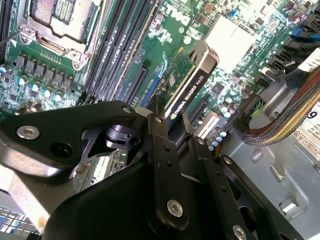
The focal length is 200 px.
As the crow flies, point (278,157) to the gpu at (187,82) is 12.7 cm.
The z-distance from the camera to point (52,43) is 20.3 cm.
The camera is separated from the gpu at (187,82) by 13.0 cm.
Of the two, point (278,157) and point (74,151), the farther is point (278,157).
The vector from point (74,151) to point (127,109) has a length of 4.8 cm.
The range from the camera to point (80,28) is 19.8 cm.
